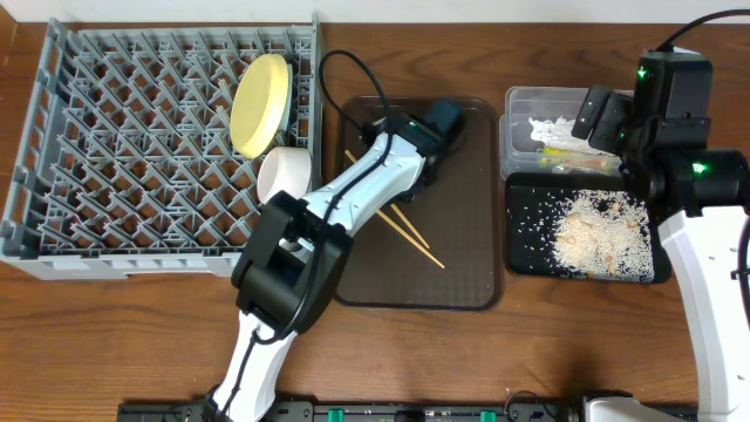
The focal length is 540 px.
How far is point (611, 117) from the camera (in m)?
0.624
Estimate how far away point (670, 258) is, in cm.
47.6
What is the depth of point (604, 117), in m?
0.626
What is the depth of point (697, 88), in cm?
48.1
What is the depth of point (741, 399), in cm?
39.5
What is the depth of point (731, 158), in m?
0.462
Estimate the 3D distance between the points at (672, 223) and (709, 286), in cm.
6.2
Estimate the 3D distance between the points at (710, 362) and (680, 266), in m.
0.082
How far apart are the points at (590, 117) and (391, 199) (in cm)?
31.2
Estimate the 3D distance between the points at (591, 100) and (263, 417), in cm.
57.2
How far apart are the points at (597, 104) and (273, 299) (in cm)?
43.9
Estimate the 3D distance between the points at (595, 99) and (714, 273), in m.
0.280
